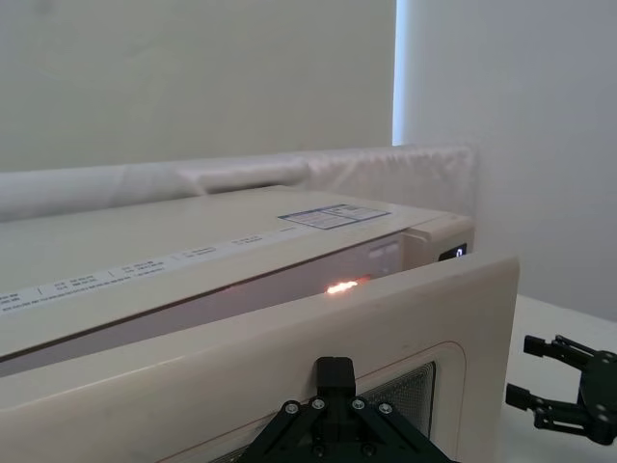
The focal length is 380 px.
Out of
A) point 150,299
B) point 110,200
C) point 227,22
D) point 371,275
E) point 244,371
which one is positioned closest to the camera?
point 244,371

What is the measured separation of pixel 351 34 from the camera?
80.4 cm

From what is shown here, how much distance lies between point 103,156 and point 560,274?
35.91 inches

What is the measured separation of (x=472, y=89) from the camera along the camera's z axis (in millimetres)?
884

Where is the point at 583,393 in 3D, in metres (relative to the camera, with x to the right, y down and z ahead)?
(0.225, 0.134, 0.314)

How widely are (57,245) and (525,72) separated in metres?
0.90

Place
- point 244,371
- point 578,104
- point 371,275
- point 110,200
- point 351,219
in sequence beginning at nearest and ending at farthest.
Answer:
point 244,371 → point 371,275 → point 351,219 → point 110,200 → point 578,104

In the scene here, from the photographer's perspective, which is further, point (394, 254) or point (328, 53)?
point (328, 53)

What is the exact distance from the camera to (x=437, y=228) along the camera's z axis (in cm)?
32.2

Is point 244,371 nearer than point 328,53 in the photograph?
Yes

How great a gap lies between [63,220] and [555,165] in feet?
2.90

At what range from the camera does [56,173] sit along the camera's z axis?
39.4cm

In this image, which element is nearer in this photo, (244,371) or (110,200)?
(244,371)

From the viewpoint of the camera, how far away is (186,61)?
1.868 feet

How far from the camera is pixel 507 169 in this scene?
0.87 m

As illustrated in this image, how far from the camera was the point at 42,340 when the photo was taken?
5.87 inches

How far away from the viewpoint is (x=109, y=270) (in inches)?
8.85

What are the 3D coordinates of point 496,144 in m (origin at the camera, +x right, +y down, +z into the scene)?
(0.426, -0.201, 0.875)

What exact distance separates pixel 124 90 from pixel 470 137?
746 mm

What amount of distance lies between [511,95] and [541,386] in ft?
2.05

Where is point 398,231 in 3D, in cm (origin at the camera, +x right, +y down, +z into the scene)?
(7.1, -0.1, 31.2)

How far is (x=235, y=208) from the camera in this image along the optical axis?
1.312 ft

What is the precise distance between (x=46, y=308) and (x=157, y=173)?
0.30m
